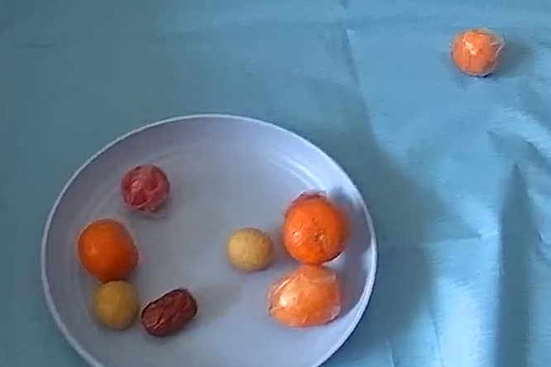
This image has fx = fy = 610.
Q: Horizontally speaking, does the orange at <104, 246> need to move left or right to be in the middle of the image?
A: right
Q: For moving the red fruit at <145, 187> to the orange at <104, 246>, state the direction in the image: up or down.
A: down
Q: With the gripper camera view in mind, would the orange at <104, 246> be wider than 2 cm? Write 1 for yes and 0 for no.
A: 1
